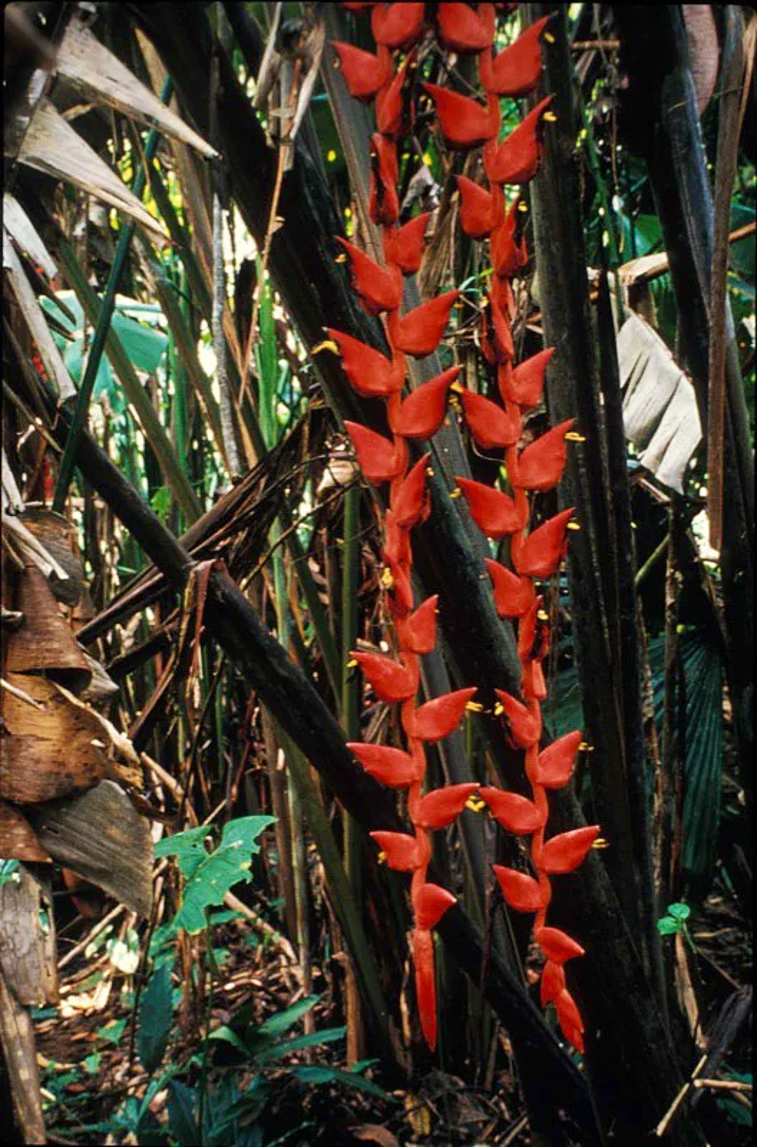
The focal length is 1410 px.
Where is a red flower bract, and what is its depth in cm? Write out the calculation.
Position in the image: (519, 151)
Edge pixels: (498, 182), (551, 96)
Span in the image = √((551 - 498)² + (182 - 96)²) = 101 px
Actual span ≈ 8.7 cm
Distance = focal length · actual span / span in the image = 1410 · 8.7 / 101 = 121.5 cm
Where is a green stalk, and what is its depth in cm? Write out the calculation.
Position in the image: (101, 326)
Edge pixels: (58, 511), (169, 76)
Span in the image = √((169 - 58)² + (511 - 76)²) = 449 px
Actual span ≈ 52.1 cm
Distance = focal length · actual span / span in the image = 1410 · 52.1 / 449 = 163.6 cm
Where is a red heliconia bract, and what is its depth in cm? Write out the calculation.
Position in the image: (383, 181)
Edge pixels: (382, 135), (384, 225)
Span in the image = √((384 - 382)² + (225 - 135)²) = 90 px
Actual span ≈ 7.7 cm
Distance = focal length · actual span / span in the image = 1410 · 7.7 / 90 = 120.6 cm
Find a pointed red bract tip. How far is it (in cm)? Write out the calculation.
Position in the image: (425, 982)
Edge pixels: (420, 928), (432, 1050)
Span in the image = √((432 - 420)² + (1050 - 928)²) = 123 px
Actual span ≈ 10.8 cm
Distance = focal length · actual span / span in the image = 1410 · 10.8 / 123 = 123.8 cm
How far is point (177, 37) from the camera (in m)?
1.33
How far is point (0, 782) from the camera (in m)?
1.26
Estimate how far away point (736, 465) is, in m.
1.77
